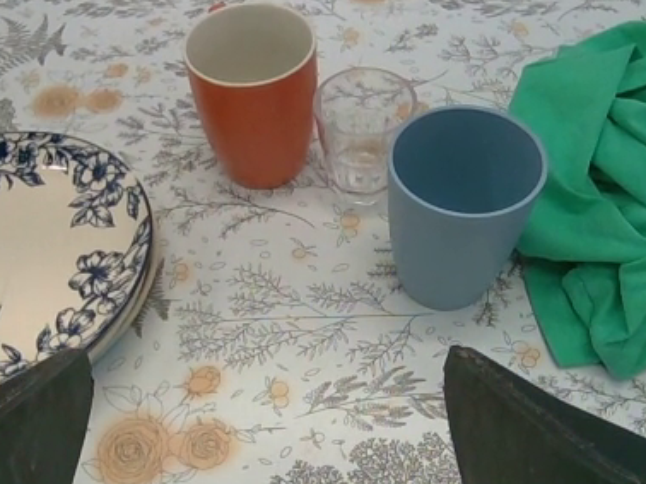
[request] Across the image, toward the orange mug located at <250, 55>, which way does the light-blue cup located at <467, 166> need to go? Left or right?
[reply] left
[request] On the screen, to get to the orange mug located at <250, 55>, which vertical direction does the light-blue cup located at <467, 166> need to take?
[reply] up
